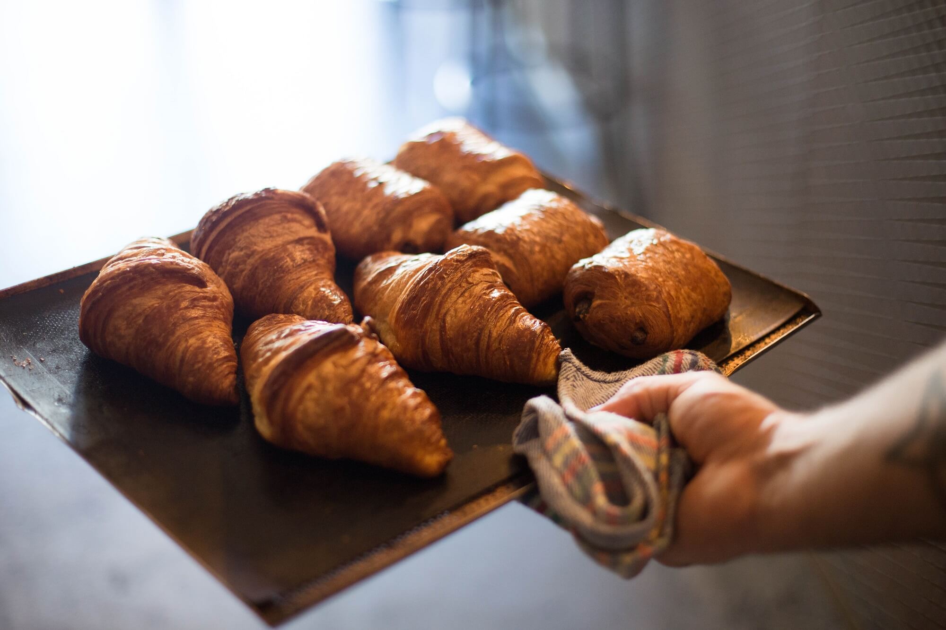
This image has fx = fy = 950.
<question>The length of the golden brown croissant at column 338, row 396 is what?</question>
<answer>14.2 cm</answer>
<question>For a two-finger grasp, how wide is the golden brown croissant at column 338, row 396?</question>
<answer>8.0 cm</answer>
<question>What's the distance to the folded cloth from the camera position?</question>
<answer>55.1 cm</answer>
